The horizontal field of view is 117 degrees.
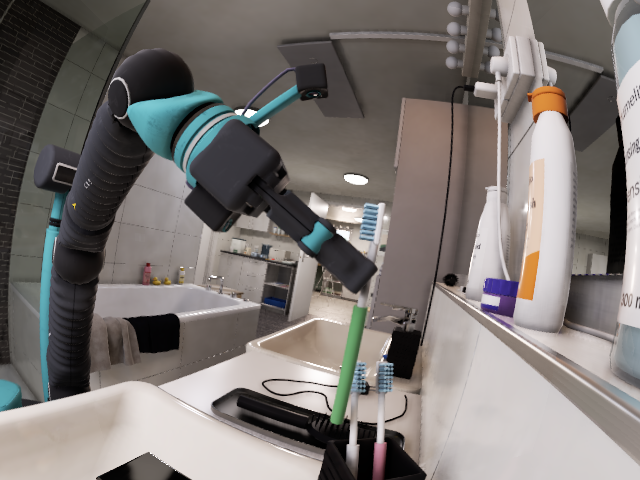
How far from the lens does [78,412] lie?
0.969 feet

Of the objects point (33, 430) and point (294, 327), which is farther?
point (294, 327)

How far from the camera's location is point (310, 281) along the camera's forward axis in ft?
17.25

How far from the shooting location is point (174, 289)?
98.32 inches

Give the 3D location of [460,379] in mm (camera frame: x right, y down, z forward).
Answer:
(146, 145, 281)

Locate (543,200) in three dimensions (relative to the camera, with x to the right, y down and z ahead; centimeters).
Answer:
(16.0, -2.8, 18.4)

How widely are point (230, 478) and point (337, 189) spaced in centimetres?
489.4

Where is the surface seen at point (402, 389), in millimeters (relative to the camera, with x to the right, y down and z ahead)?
(187, 339, 640)

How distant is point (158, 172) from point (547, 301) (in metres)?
2.58

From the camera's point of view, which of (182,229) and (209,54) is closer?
(209,54)

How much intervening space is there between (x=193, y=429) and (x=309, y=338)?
81.2 cm

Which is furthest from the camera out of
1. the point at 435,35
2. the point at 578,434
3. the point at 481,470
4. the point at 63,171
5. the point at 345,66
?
the point at 345,66

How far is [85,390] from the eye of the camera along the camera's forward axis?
548 millimetres

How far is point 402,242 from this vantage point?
1383 mm

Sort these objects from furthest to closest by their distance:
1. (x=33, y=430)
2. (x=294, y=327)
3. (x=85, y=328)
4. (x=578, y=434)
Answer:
(x=294, y=327), (x=85, y=328), (x=33, y=430), (x=578, y=434)

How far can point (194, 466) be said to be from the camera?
1.065 ft

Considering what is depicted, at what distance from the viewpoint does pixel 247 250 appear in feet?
18.41

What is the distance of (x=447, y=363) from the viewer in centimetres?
39.4

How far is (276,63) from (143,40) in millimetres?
891

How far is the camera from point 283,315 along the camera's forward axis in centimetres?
500.4

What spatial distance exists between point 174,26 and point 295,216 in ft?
6.04

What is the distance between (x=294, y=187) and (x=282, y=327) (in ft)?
8.27

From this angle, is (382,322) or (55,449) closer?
(55,449)
